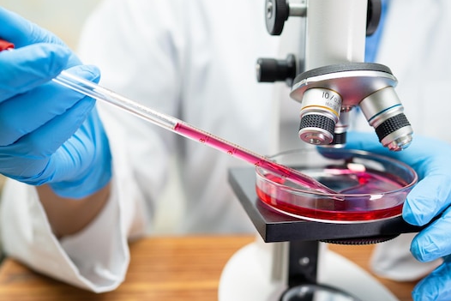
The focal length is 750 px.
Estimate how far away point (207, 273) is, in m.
0.541
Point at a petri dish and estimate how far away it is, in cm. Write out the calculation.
Location: (343, 177)
Endpoints: (255, 185), (413, 185)
Size in pixels = 413 - 255 = 158 px
Physical size: about 9.0 cm
Distance = focal length * physical size / size in pixels = 750 * 9.0 / 158 = 42.7 cm
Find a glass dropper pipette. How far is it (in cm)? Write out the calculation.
Location: (189, 130)
Endpoints: (57, 76), (335, 192)
Size in pixels = sqrt((335 - 57)^2 + (192 - 76)^2) = 301 px
Physical size: about 16.6 cm
Distance = focal length * physical size / size in pixels = 750 * 16.6 / 301 = 41.4 cm
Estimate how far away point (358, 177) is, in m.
0.455
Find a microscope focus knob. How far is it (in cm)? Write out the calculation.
Location: (276, 69)
Endpoints: (255, 71), (296, 69)
Size in pixels = sqrt((296 - 255)^2 + (71 - 69)^2) = 41 px
Physical size: about 2.3 cm
Distance = focal length * physical size / size in pixels = 750 * 2.3 / 41 = 42.1 cm
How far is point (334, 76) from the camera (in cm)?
36.7
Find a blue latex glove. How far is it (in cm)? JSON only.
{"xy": [445, 199], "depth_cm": 41.6}
